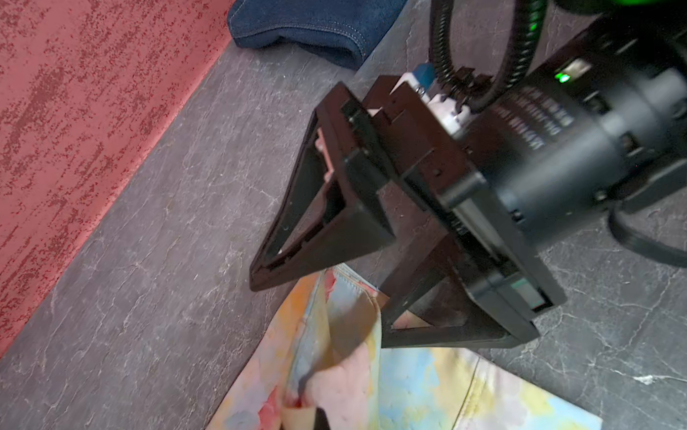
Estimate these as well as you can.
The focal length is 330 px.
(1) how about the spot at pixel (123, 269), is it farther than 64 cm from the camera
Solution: No.
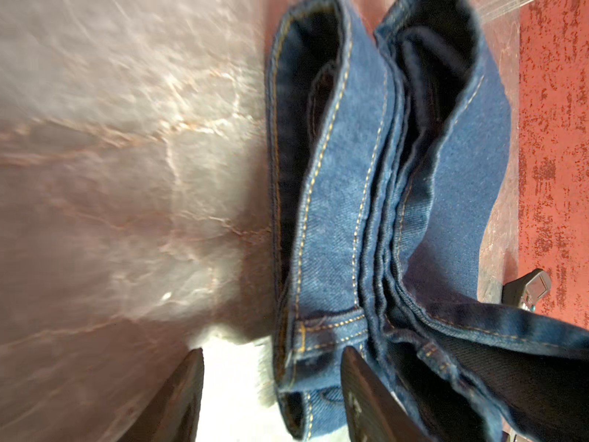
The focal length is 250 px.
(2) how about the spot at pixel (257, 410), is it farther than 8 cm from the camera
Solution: Yes.
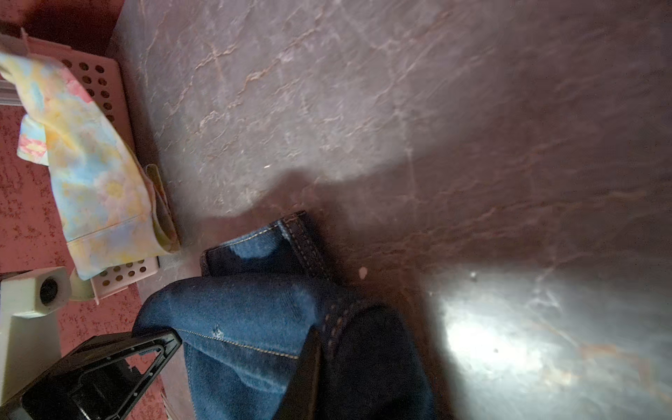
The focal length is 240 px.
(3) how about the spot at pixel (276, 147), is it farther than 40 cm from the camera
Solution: No.
